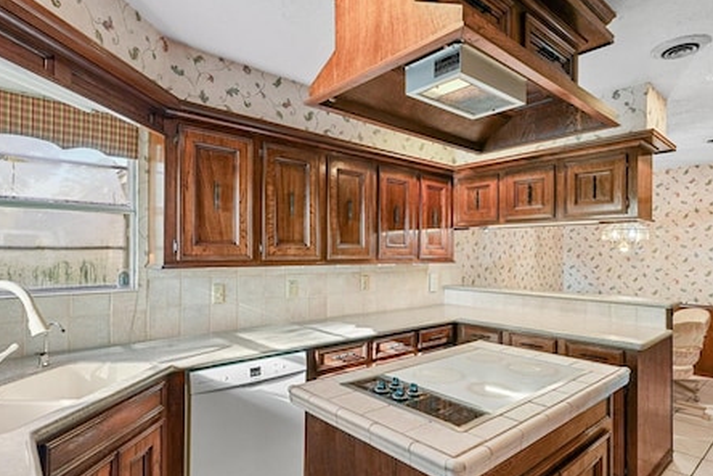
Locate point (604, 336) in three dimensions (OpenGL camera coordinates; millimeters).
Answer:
(1500, -596, -2413)

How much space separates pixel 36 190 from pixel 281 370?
4.97 ft

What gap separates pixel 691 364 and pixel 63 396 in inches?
184

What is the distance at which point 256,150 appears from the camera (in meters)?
2.61

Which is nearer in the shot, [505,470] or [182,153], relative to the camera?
[505,470]

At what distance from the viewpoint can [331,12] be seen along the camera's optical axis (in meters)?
2.17

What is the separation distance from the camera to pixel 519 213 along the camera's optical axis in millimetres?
3346

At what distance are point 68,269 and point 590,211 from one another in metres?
3.21

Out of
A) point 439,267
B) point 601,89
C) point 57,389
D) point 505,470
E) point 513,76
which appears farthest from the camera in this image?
point 439,267

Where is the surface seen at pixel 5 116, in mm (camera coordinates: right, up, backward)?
(-1511, 519, -2041)

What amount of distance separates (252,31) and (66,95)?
958mm

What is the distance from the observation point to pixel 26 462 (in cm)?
98

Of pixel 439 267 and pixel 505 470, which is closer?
pixel 505 470

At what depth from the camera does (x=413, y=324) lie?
3.05 m

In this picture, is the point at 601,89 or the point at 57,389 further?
the point at 601,89

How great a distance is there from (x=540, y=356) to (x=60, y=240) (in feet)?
8.20

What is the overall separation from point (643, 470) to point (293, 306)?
8.07ft

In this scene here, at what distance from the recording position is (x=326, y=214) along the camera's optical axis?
2.91 metres

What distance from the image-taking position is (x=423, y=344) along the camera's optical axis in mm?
3037

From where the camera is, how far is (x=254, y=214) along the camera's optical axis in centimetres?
258

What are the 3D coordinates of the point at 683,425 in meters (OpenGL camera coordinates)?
(2.76, -1.58, -3.28)

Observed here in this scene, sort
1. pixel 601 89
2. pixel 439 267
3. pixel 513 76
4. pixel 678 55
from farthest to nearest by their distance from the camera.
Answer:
pixel 439 267 → pixel 601 89 → pixel 678 55 → pixel 513 76

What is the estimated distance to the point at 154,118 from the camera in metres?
2.31
